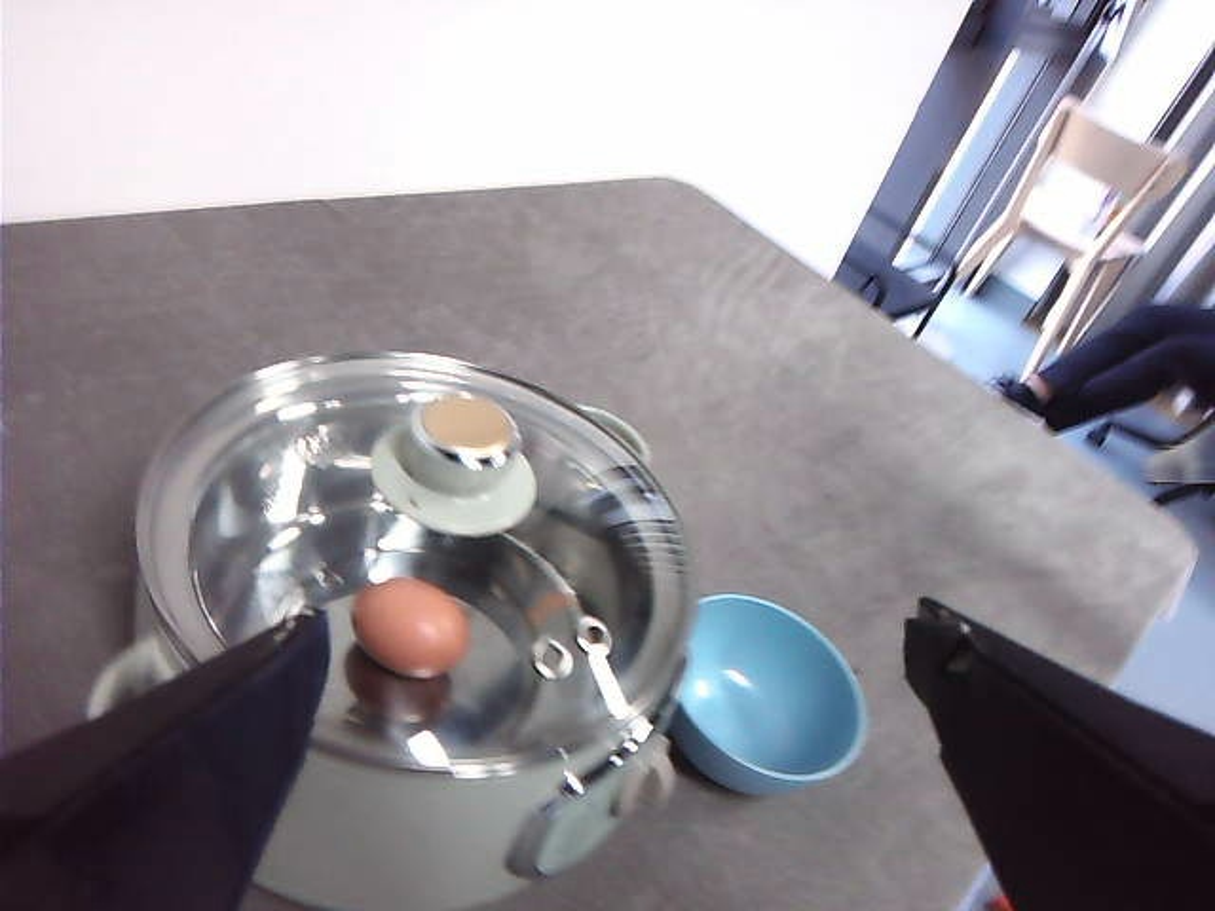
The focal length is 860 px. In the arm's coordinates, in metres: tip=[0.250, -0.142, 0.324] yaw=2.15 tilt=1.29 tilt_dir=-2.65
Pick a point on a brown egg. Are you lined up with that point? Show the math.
Brown egg: pixel (409, 623)
Going straight down, the gripper lands: below the image
Error right in the image ≈ -0.039 m
Error up in the image ≈ 0.188 m
Image right, in the arm's axes = (cos(yaw), sin(yaw)) = (cos(2.15), sin(2.15)) = (-0.547, 0.837)
Image up, in the arm's axes = (-sin(yaw), cos(yaw)) = (-0.837, -0.547)
Move = error right × image right + error up × image up = -0.039 × (-0.547, 0.837) + 0.188 × (-0.837, -0.547) = (-0.136, -0.135) m
Target = tip + move = (0.250, -0.142) + (-0.136, -0.135) = (0.114, -0.277) m
Distance to move = √((-0.136)² + (-0.135)²) = 0.192 m
Lined up (within 0.02 m)? 0.192 ≥ 0.02, so no
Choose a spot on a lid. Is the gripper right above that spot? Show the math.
Lid: pixel (268, 515)
Going straight down, the gripper lands: below the image
Error right in the image ≈ -0.114 m
Error up in the image ≈ 0.220 m
Image right, in the arm's axes = (cos(yaw), sin(yaw)) = (cos(2.15), sin(2.15)) = (-0.547, 0.837)
Image up, in the arm's axes = (-sin(yaw), cos(yaw)) = (-0.837, -0.547)
Move = error right × image right + error up × image up = -0.114 × (-0.547, 0.837) + 0.220 × (-0.837, -0.547) = (-0.122, -0.216) m
Target = tip + move = (0.250, -0.142) + (-0.122, -0.216) = (0.128, -0.358) m
Distance to move = √((-0.122)² + (-0.216)²) = 0.248 m
Lined up (within 0.02 m)? 0.248 ≥ 0.02, so no
